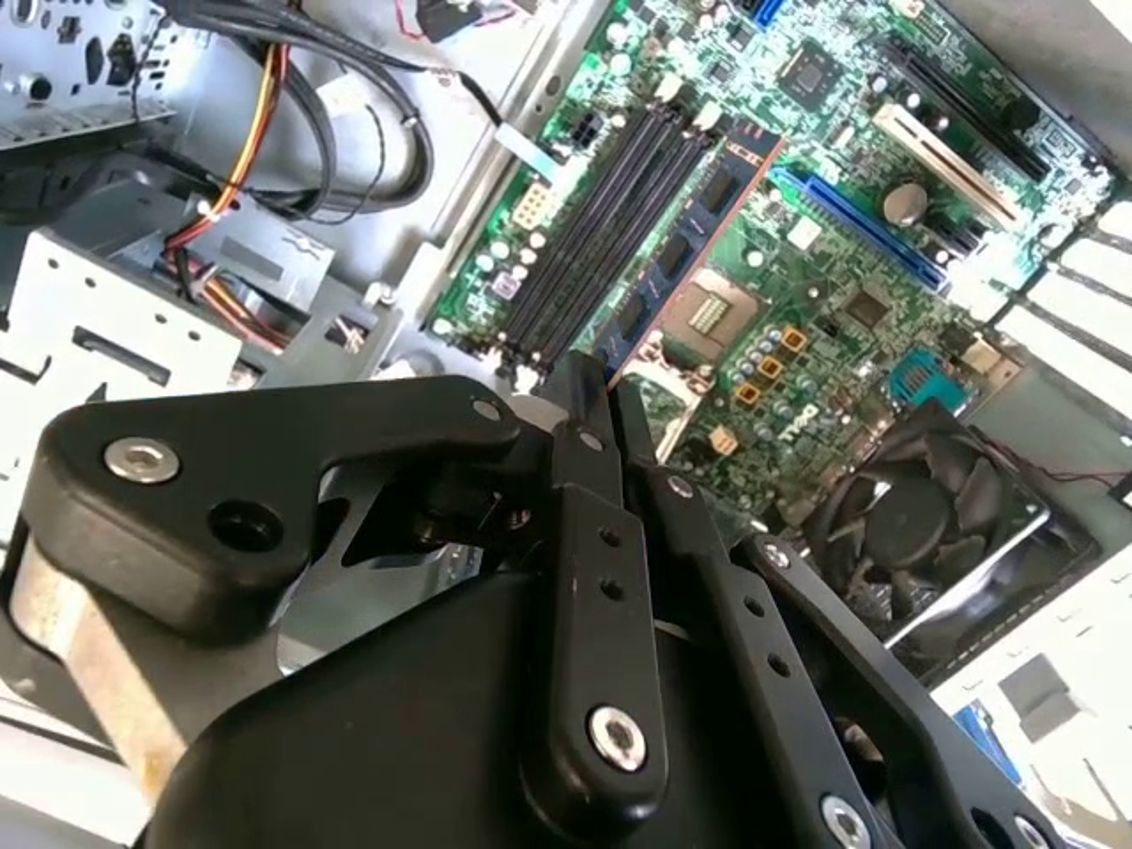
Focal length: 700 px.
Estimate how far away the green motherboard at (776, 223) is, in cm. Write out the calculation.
Real size ≈ 23.8 cm
Edges: (561, 98), (988, 346)
Apparent size = √((988 - 561)² + (346 - 98)²) = 494 px
Depth = focal length · real size / apparent size = 700 · 23.8 / 494 = 33.7 cm
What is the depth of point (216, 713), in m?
0.061
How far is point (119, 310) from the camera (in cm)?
20.2
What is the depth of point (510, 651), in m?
0.075
